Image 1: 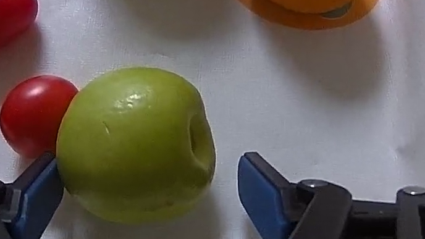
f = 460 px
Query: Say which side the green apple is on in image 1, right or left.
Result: Left
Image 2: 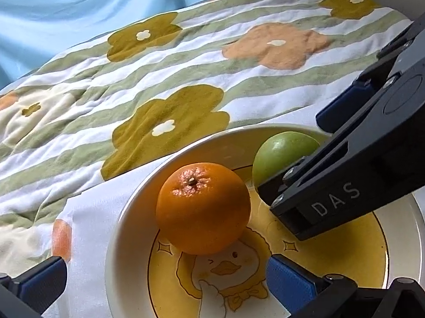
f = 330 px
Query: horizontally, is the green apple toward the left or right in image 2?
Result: Right
